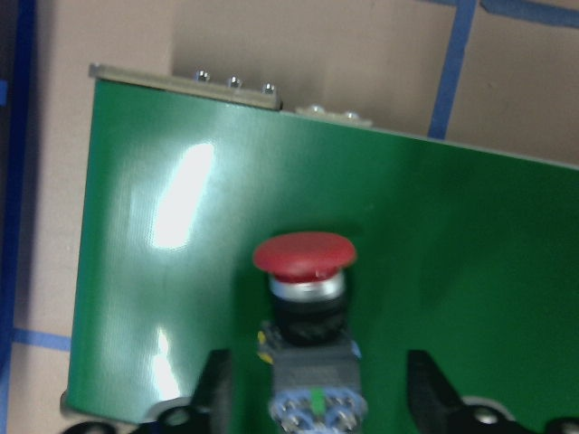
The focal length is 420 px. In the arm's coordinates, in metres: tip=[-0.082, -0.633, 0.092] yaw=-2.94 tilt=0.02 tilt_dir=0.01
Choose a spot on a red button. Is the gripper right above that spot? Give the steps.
Red button: pixel (303, 258)
Where the gripper would land: (323, 356)
Error right in the picture ≈ -0.007 m
Error up in the picture ≈ 0.041 m
Picture right, in the arm's axes = (cos(yaw), sin(yaw)) = (cos(-2.94), sin(-2.94)) = (-0.980, -0.200)
Picture up, in the arm's axes = (-sin(yaw), cos(yaw)) = (0.200, -0.980)
Move = error right × picture right + error up × picture up = -0.007 × (-0.980, -0.200) + 0.041 × (0.200, -0.980) = (0.015, -0.039) m
Goal = tip + move = (-0.082, -0.633) + (0.015, -0.039) = (-0.067, -0.672) m
Length of the move = √(0.015² + (-0.039)²) = 0.042 m
Lined up (within 0.02 m)? 0.042 ≥ 0.02, so no
